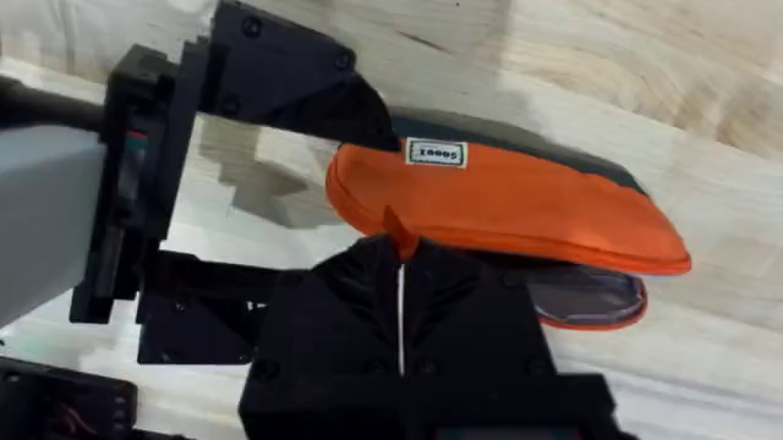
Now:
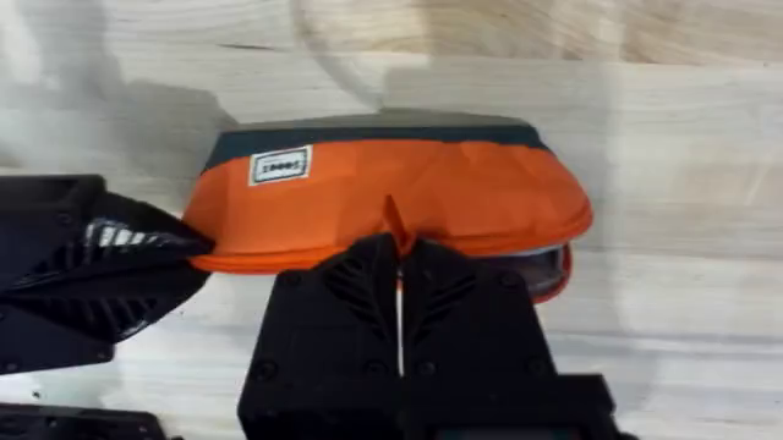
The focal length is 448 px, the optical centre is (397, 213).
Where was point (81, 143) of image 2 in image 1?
hidden
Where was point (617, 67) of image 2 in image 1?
[708, 143]
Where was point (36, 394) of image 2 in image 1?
[1, 342]
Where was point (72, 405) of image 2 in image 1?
[39, 361]
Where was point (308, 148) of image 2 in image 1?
[464, 145]
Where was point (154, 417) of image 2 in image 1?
[135, 388]
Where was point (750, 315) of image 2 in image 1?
[727, 371]
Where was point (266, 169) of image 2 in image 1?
[423, 152]
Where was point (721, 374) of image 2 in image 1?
[687, 419]
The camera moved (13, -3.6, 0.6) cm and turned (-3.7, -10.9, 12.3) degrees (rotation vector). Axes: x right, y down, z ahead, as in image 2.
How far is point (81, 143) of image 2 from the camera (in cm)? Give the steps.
Same point in image 1: hidden, so can't triangulate
Estimated depth ≈ 30.3 cm
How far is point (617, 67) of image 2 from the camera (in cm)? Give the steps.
Same point in image 1: (708, 143)
Lens distortion: small
With the camera's turn undone = (708, 143) rotated by (3.7, 10.9, -12.3) degrees = (831, 10)
Disparity in x = 831 − 617 = 214 px
Pixels from centre = 831 − 397 = 434 px
Depth = (focal length × move right − pixels from centre × move ahead) / disparity = (448 × 13 − 434 × 0.6) / 214 = (5824 − 260.4) / 214 = 5563.6 / 214 = 26.0 cm
